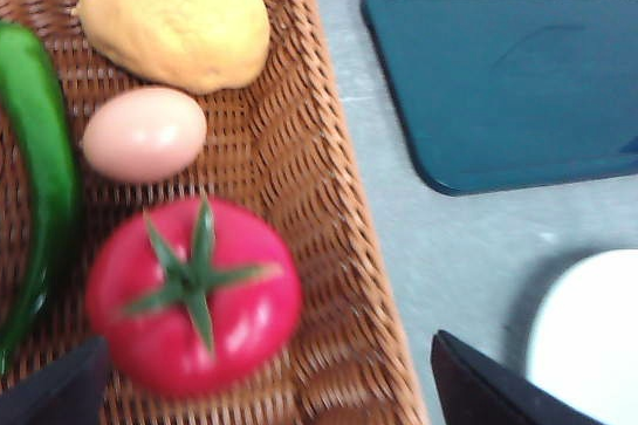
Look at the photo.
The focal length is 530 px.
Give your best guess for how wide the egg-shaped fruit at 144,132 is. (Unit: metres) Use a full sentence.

Width-wise, the egg-shaped fruit at 144,132 comes in at 0.06m.

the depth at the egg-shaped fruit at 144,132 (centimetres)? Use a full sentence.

In camera coordinates, the egg-shaped fruit at 144,132 has a depth of 25cm.

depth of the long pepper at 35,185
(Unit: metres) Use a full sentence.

The z-distance from the camera to the long pepper at 35,185 is 0.24m.

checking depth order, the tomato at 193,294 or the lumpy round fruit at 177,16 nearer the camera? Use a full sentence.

Of the lumpy round fruit at 177,16 and the tomato at 193,294, the one nearer the lens is the tomato.

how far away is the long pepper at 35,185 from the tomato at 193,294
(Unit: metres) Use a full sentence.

The vector from the tomato at 193,294 to the long pepper at 35,185 has a length of 0.10m.

